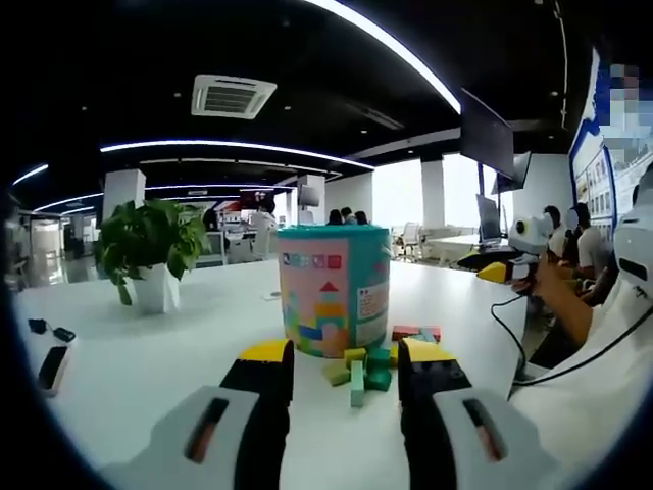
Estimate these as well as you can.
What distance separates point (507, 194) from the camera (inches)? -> 135.9 inches
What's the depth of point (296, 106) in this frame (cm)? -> 288.9 centimeters
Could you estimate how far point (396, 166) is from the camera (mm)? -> 5466 millimeters
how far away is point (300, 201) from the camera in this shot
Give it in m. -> 3.703 meters
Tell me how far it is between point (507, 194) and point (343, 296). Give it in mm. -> 4908 millimeters
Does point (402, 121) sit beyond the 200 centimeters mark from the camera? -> Yes
